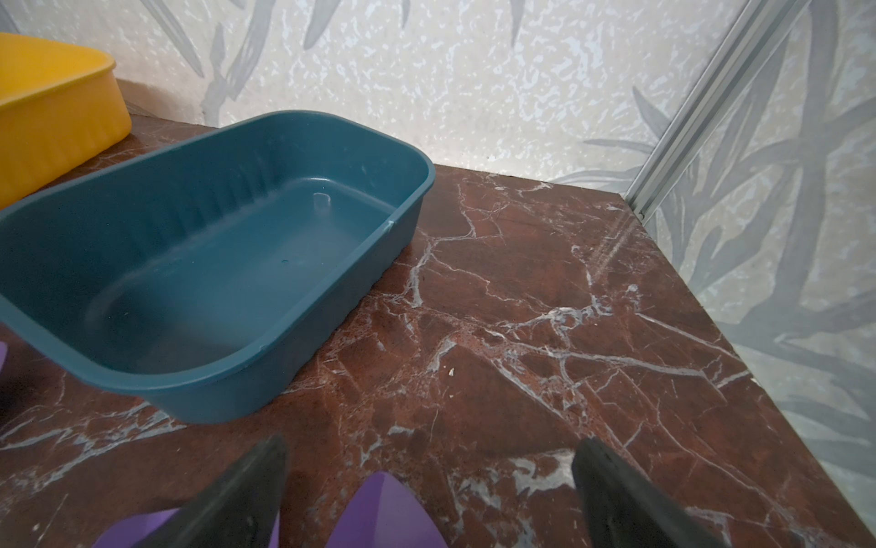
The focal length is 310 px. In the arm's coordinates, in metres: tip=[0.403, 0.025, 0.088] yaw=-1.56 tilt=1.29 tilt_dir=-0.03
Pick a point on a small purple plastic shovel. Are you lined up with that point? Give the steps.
Small purple plastic shovel: at (383, 513)
Going straight down, the gripper lands at: (410, 512)
Error right in the picture ≈ -0.012 m
Error up in the picture ≈ -0.001 m
Picture right, in the arm's axes = (cos(yaw), sin(yaw)) = (cos(-1.56), sin(-1.56)) = (0.011, -1.000)
Picture up, in the arm's axes = (-sin(yaw), cos(yaw)) = (1.000, 0.011)
Move = error right × picture right + error up × picture up = -0.012 × (0.011, -1.000) + (-0.001) × (1.000, 0.011) = (-0.001, 0.012) m
New position = tip + move = (0.403, 0.025) + (-0.001, 0.012) = (0.402, 0.037) m
Length of the move = √((-0.001)² + 0.012²) = 0.012 m
Lined up (within 0.02 m)? 0.012 < 0.02, so yes
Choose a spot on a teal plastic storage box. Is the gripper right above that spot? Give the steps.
Teal plastic storage box: at (265, 385)
Going straight down, the gripper lands at: (410, 512)
Error right in the picture ≈ -0.076 m
Error up in the picture ≈ 0.041 m
Picture right, in the arm's axes = (cos(yaw), sin(yaw)) = (cos(-1.56), sin(-1.56)) = (0.011, -1.000)
Picture up, in the arm's axes = (-sin(yaw), cos(yaw)) = (1.000, 0.011)
Move = error right × picture right + error up × picture up = -0.076 × (0.011, -1.000) + 0.041 × (1.000, 0.011) = (0.040, 0.076) m
New position = tip + move = (0.403, 0.025) + (0.040, 0.076) = (0.443, 0.101) m
Length of the move = √(0.040² + 0.076²) = 0.086 m
Lined up (within 0.02 m)? 0.086 ≥ 0.02, so no
